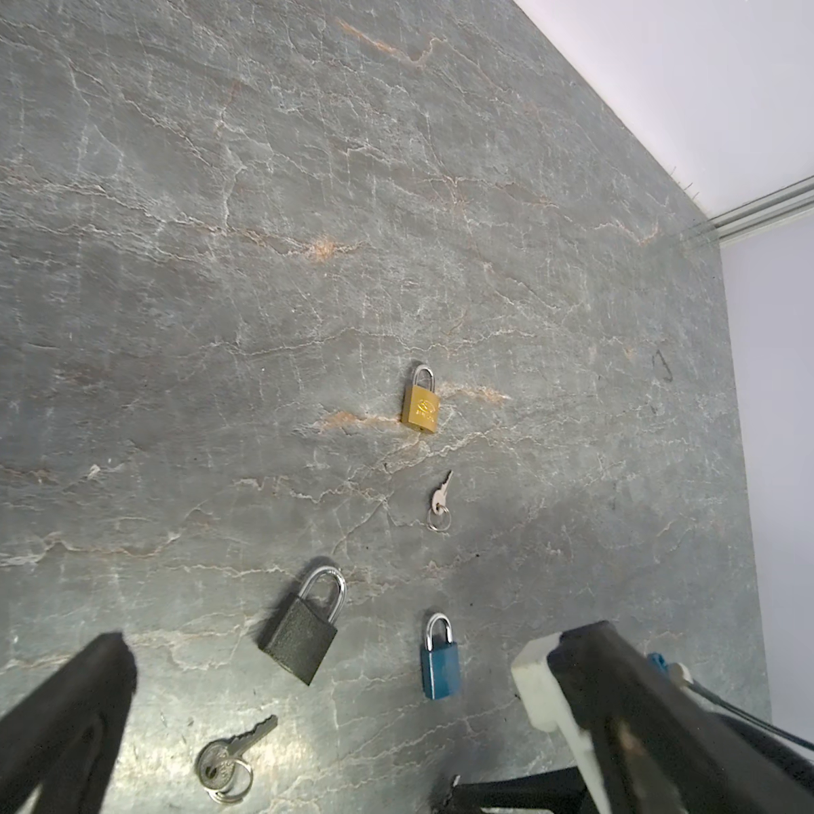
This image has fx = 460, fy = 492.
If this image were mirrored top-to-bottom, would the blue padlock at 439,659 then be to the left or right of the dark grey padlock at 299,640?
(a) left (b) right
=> b
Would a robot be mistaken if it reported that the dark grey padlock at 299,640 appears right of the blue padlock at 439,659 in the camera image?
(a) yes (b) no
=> a
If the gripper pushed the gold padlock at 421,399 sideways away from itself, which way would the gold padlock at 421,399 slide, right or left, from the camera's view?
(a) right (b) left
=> a
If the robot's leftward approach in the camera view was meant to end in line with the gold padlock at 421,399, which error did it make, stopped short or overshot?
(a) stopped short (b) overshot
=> b
